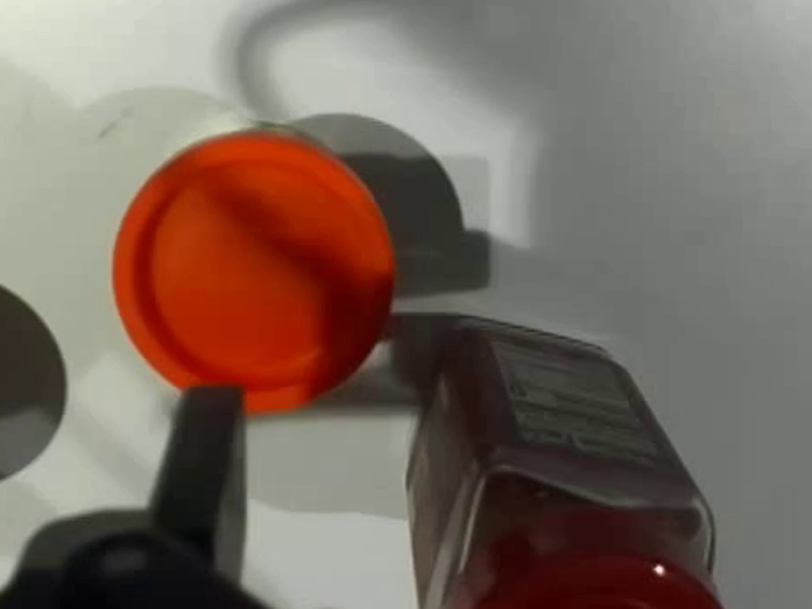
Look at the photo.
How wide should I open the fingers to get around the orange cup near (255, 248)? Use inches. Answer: 2.0
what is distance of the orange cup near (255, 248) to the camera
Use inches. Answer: 9.2
